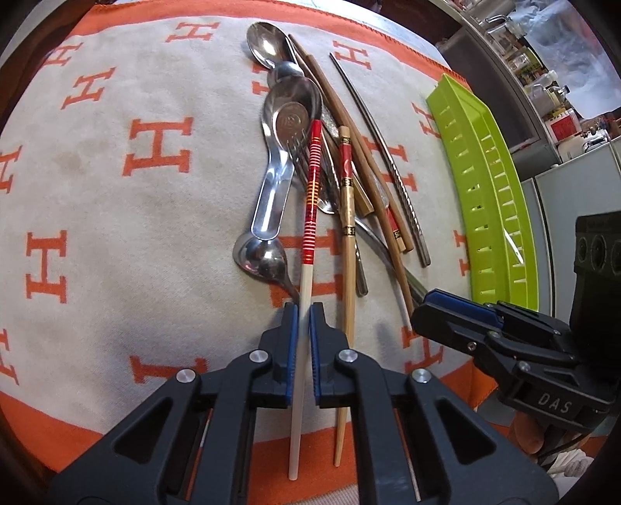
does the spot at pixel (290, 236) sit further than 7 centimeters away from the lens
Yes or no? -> yes
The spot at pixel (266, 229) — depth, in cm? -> The depth is 12.6 centimeters.
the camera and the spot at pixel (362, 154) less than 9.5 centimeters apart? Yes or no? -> no
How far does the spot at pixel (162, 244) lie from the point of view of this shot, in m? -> Roughly 0.111 meters.
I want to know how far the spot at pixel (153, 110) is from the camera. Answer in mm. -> It's about 120 millimeters away.
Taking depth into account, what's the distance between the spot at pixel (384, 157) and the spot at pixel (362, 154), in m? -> I get 0.029 meters.
